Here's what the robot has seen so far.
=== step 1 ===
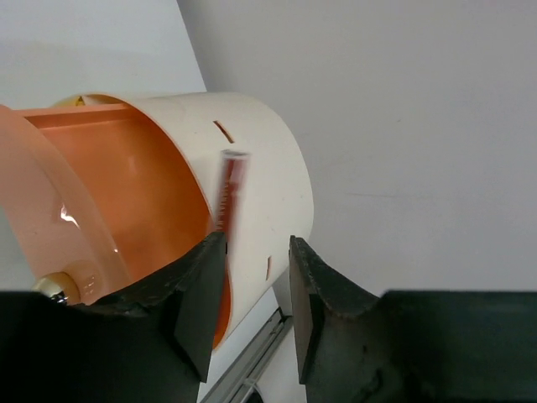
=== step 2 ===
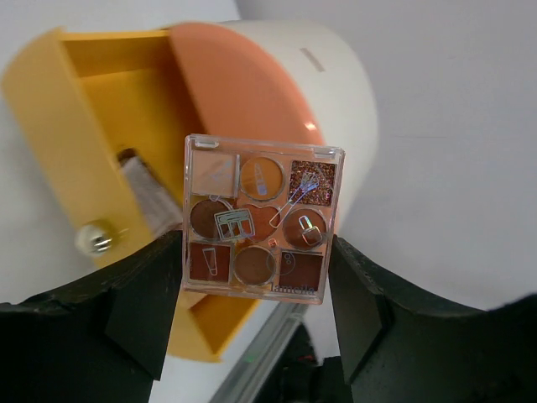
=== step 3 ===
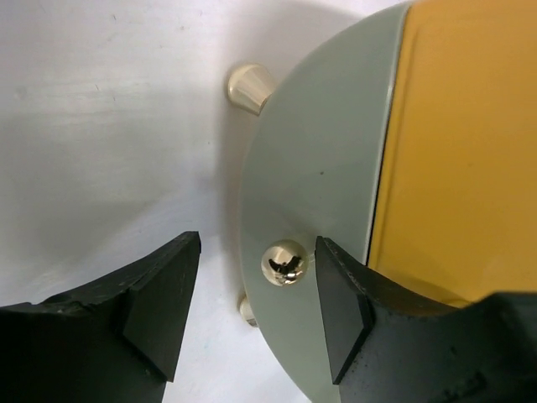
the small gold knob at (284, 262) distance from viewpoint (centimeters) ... 14.6
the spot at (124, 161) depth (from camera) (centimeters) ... 14.4
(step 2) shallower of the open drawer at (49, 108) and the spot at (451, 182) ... open drawer at (49, 108)
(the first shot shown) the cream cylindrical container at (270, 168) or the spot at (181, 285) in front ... spot at (181, 285)
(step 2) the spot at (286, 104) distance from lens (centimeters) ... 20.5
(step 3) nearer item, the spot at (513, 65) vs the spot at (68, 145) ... spot at (513, 65)
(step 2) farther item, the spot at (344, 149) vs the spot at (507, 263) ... spot at (507, 263)
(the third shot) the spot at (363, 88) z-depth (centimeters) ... 12.4
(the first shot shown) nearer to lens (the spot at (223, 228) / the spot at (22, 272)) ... spot at (223, 228)
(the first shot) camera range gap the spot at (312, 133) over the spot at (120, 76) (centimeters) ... 13.3
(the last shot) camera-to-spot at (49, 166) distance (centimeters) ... 12.0
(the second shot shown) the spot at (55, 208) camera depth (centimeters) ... 30.8
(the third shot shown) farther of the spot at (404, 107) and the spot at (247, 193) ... spot at (247, 193)
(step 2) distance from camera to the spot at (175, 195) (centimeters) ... 29.4
